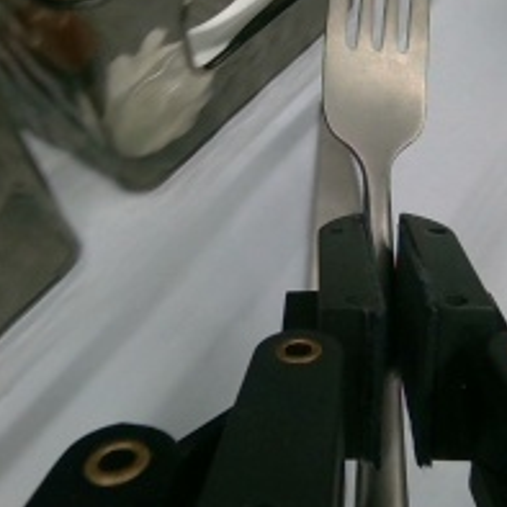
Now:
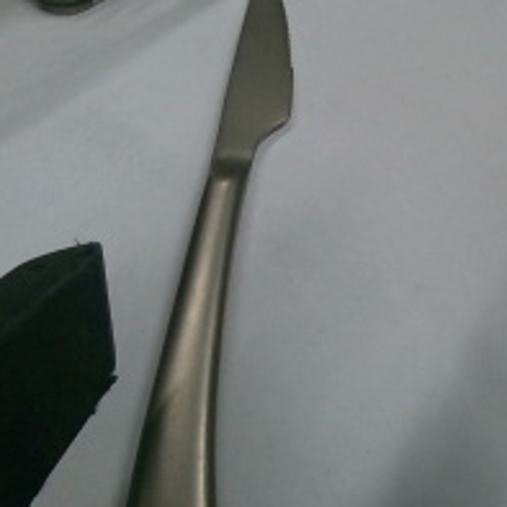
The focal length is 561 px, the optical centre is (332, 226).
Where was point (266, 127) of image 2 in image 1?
hidden
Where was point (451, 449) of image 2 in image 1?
out of view
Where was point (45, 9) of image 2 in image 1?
[124, 186]
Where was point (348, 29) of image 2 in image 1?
[416, 174]
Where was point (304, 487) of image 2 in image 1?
out of view
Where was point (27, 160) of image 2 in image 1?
[134, 378]
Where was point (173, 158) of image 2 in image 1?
hidden
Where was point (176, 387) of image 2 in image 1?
out of view
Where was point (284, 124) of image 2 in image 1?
hidden
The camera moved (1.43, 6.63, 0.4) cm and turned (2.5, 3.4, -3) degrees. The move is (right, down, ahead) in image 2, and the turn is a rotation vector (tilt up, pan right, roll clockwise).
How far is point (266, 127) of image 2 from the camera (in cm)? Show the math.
In image 1: hidden, so can't triangulate
Depth ≈ 17.2 cm
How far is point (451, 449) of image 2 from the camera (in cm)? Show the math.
In image 1: out of view, so can't triangulate
Depth ≈ 12.2 cm
